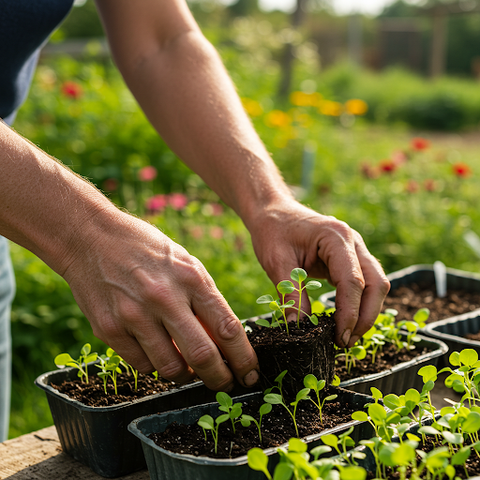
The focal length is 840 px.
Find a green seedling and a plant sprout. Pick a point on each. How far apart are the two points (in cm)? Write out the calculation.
Green seedling: pixel (290, 304), depth ≈ 63.2 cm
Plant sprout: pixel (317, 389), depth ≈ 59.5 cm
Offset across the image ≈ 6.0 cm
Depth offset = 63.2 − 59.5 = 3.7 cm
Straight-line distance = √(offset across the image² + depth offset²) = √(6.0² + 3.7²) = 7.0 cm
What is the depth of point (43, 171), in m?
0.561
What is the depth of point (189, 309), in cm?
56.1
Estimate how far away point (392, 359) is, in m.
0.730
